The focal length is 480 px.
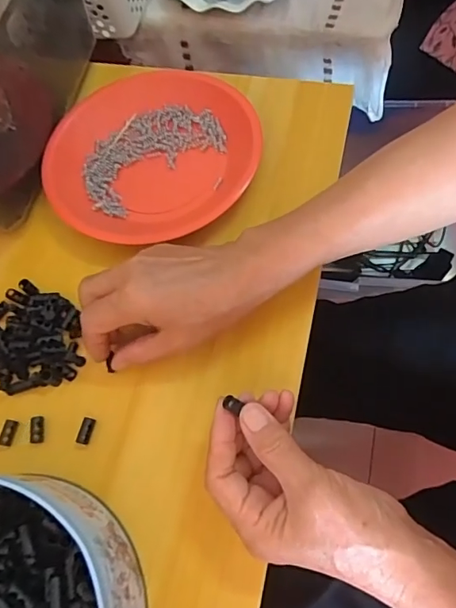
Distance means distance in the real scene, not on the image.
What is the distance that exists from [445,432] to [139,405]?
0.321 m

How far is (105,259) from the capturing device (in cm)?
42.5

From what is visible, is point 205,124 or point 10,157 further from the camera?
point 205,124

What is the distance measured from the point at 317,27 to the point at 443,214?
33.3 centimetres

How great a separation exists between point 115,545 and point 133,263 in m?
0.175

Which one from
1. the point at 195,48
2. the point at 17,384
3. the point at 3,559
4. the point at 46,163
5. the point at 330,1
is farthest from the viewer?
the point at 195,48

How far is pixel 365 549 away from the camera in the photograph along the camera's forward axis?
0.259 m

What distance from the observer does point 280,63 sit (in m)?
0.605

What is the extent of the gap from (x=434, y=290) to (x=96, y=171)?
0.374m

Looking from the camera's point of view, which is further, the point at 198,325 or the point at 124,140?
the point at 124,140

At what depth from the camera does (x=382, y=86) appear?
560 mm

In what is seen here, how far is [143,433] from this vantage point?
36.7 cm

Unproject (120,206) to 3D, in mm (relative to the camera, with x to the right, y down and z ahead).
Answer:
(-96, -90, 446)

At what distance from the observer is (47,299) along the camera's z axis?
411 mm

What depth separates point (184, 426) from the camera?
1.195 feet

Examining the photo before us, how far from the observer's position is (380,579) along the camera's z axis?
260 mm

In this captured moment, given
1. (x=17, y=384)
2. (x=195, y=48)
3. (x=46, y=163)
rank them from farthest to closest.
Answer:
(x=195, y=48) → (x=46, y=163) → (x=17, y=384)

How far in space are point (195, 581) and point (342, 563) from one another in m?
0.103

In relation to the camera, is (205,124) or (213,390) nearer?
(213,390)

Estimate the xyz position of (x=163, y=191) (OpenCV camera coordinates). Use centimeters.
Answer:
(-5.8, -10.5, 44.8)

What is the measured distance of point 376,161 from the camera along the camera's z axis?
0.335m

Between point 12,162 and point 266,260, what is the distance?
0.795 ft

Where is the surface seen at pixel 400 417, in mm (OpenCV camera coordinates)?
(184, 120, 501)
